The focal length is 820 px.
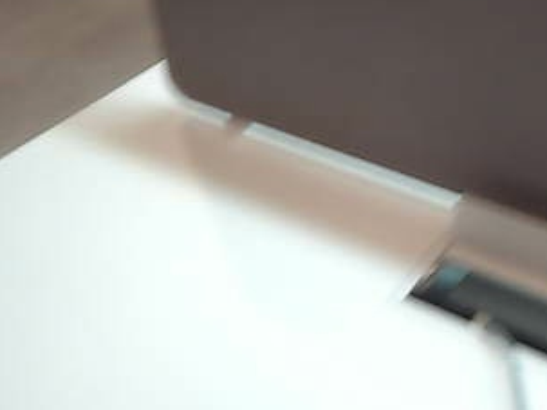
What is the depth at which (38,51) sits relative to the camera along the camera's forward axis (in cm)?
284.3

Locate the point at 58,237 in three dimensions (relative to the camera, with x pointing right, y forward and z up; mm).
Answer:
(-220, 874, -33)

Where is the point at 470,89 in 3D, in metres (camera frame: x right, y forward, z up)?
(0.180, 0.736, 0.106)

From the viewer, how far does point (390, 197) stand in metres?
0.88

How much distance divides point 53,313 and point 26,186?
0.707 ft

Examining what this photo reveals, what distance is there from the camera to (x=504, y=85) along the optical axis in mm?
709

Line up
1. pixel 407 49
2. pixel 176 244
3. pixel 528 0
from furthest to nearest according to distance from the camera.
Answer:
pixel 176 244
pixel 407 49
pixel 528 0

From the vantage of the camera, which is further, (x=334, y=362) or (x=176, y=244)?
(x=176, y=244)

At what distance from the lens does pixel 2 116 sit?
2.53 metres

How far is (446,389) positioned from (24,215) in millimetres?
490

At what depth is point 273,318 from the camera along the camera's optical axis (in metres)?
0.75

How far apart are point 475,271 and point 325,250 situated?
0.15 meters

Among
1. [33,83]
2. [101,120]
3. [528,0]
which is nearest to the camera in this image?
[528,0]

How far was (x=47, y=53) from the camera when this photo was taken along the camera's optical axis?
2.83 m

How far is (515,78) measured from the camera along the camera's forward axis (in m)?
0.70

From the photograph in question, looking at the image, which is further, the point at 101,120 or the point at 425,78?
the point at 101,120

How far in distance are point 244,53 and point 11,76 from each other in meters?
2.00

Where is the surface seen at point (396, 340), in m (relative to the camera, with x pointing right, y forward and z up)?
(0.108, 0.718, -0.119)

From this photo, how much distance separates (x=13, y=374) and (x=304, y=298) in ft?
0.85

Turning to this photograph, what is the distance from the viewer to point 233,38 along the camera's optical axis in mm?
898

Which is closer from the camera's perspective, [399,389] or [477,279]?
[399,389]

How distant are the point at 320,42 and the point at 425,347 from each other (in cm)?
32.0

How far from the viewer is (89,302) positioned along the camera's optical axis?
79.4 cm
